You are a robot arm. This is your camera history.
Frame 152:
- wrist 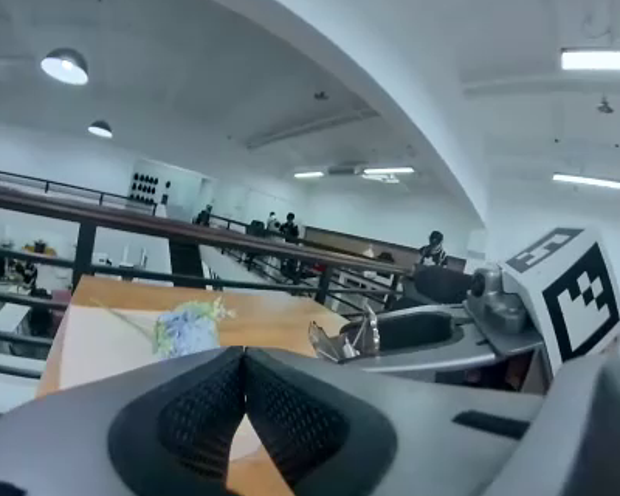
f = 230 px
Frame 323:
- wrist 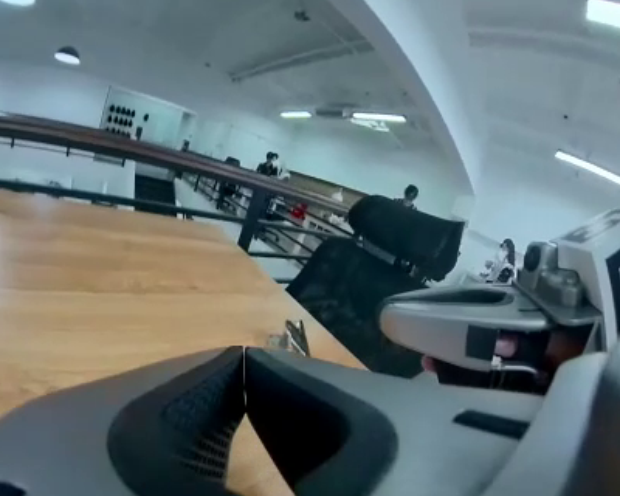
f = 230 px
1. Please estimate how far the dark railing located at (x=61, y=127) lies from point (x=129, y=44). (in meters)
5.80 m.
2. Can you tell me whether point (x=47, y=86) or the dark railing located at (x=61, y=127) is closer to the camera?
The dark railing located at (x=61, y=127).
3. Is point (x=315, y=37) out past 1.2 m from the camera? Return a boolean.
True
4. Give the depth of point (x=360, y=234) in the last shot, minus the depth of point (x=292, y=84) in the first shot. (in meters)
-2.68 m.
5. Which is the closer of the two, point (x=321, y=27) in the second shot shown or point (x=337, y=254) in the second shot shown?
Point (x=337, y=254) in the second shot shown.
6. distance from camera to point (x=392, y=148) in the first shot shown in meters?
4.83 m.
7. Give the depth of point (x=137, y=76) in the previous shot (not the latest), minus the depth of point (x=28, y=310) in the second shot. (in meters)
2.89 m.
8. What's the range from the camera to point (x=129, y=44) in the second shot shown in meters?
3.07 m.
